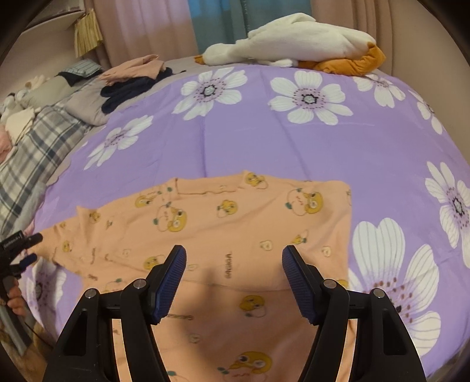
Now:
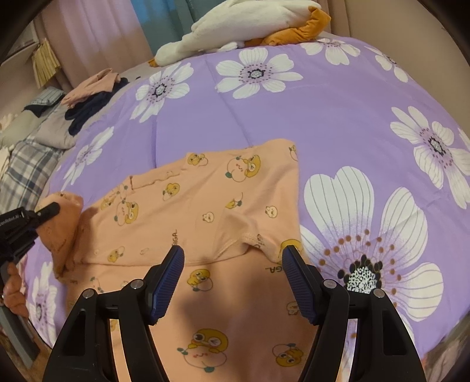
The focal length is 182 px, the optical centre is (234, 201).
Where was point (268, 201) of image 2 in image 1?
[326, 241]
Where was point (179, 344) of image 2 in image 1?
[220, 364]
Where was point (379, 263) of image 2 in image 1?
[399, 307]
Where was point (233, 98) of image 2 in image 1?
[288, 120]
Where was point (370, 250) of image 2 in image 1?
[395, 296]
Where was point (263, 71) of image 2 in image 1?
[316, 98]
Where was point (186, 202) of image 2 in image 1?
[243, 224]
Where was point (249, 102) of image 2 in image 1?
[304, 129]
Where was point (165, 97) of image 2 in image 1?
[215, 100]
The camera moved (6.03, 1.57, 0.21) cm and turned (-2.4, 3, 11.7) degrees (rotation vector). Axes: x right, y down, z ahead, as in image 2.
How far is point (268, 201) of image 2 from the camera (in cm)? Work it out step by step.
Same point in image 1: (326, 241)
Lens distortion: too large to triangulate
Estimated depth ≈ 17.8 cm
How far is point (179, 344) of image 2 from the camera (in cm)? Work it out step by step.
Same point in image 1: (220, 364)
Lens distortion: too large to triangulate
Estimated depth ≈ 11.9 cm
